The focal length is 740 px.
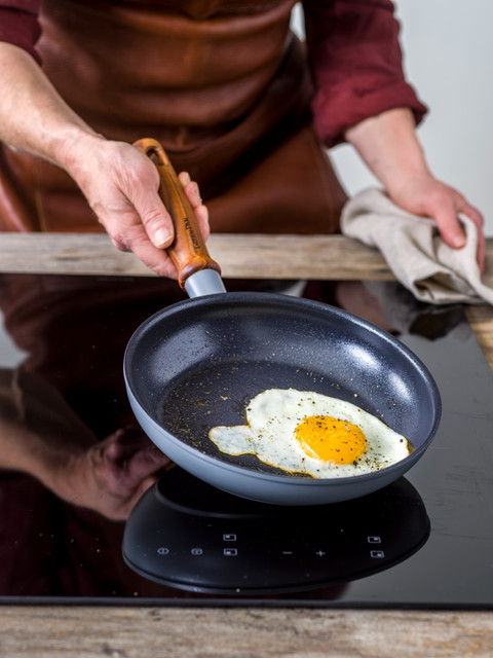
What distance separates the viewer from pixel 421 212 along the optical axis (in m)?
1.31

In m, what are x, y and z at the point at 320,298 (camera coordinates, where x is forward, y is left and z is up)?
(1.16, -0.12, 0.05)

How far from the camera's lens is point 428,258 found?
120 cm

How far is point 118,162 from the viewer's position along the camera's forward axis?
3.21 ft

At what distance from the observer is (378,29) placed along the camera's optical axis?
1.48 metres

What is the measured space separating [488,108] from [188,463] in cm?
286

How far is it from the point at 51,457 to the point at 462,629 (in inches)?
17.2

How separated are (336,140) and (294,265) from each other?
0.37m

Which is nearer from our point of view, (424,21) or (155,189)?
(155,189)

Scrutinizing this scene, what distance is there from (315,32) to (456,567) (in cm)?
121

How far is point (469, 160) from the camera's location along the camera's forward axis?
3.24 meters

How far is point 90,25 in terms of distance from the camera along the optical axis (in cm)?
129

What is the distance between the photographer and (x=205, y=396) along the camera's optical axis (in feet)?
2.82

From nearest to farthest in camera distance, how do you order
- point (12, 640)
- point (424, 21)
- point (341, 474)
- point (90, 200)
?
point (12, 640), point (341, 474), point (90, 200), point (424, 21)

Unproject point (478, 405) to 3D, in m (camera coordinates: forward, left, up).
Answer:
(0.91, -0.29, -0.10)

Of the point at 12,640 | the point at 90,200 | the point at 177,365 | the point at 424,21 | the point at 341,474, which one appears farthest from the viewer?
the point at 424,21

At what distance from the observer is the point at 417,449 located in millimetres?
662

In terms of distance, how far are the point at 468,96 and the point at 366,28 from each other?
1.77m

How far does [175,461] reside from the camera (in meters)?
0.69

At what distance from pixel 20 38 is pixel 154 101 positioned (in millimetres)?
294

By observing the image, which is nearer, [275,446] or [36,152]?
[275,446]

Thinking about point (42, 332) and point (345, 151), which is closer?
point (42, 332)

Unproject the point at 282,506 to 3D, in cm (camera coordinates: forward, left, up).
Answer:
(72, -4, -17)
